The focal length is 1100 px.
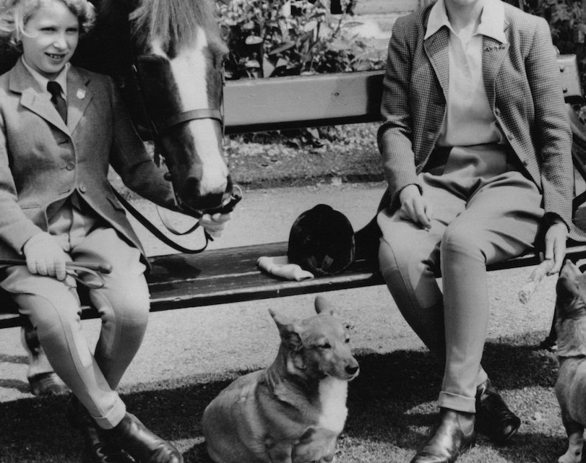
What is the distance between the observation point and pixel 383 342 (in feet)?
16.1

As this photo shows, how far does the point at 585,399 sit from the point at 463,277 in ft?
1.80

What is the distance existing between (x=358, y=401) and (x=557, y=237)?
3.28 feet

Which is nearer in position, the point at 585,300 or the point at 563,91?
the point at 585,300

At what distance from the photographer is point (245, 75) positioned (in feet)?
29.4

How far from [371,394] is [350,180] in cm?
361

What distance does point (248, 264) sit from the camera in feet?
13.4

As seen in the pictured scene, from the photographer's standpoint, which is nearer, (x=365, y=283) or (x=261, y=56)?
(x=365, y=283)

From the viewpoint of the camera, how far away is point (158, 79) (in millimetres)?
3448

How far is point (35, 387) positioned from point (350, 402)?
4.21 feet

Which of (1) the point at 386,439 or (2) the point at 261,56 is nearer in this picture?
(1) the point at 386,439

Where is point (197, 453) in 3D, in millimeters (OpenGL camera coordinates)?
(-325, -757, -3759)

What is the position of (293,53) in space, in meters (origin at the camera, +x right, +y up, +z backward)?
(0.01, 1.47, -9.02)

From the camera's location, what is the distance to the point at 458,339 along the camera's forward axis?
3.66 metres

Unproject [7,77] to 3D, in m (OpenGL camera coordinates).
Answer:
(-0.96, 0.52, -3.67)

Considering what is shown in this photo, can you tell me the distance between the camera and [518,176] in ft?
13.0

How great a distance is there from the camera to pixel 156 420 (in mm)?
4082

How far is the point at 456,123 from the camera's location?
13.2ft

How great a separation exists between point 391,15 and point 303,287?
6701mm

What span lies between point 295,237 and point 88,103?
881mm

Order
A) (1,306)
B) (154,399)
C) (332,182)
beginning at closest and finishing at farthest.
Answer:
(1,306) → (154,399) → (332,182)

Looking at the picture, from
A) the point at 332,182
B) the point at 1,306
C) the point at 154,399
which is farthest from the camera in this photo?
the point at 332,182

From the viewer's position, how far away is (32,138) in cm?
363
